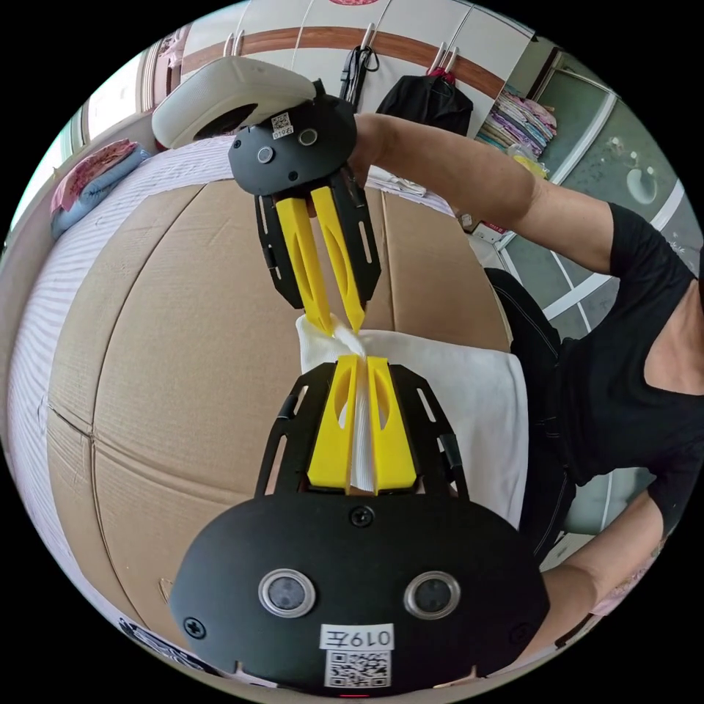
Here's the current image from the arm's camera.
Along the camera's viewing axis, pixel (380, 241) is 18.8 inches out.
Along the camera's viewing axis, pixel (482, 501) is 10.4 inches out.
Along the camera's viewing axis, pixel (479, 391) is 13.0 inches out.
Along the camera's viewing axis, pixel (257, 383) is 12.1 inches out.
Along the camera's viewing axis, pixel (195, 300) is 12.9 inches out.
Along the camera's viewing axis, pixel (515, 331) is 22.1 inches out.
